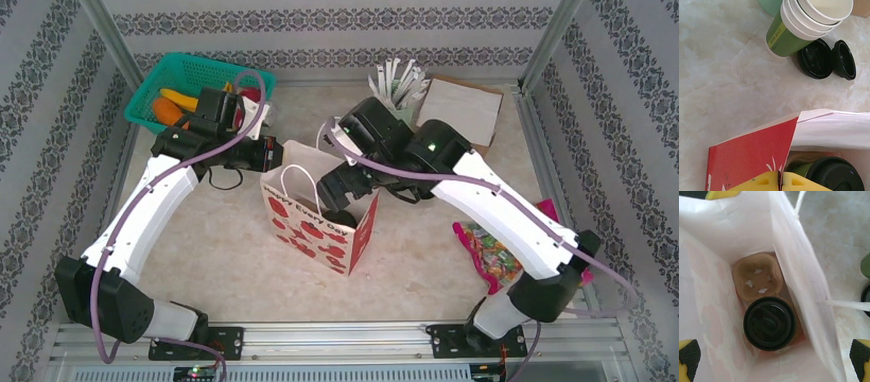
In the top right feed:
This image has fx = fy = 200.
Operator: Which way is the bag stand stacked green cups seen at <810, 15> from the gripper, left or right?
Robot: right
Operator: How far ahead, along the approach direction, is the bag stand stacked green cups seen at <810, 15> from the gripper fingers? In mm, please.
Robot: 221
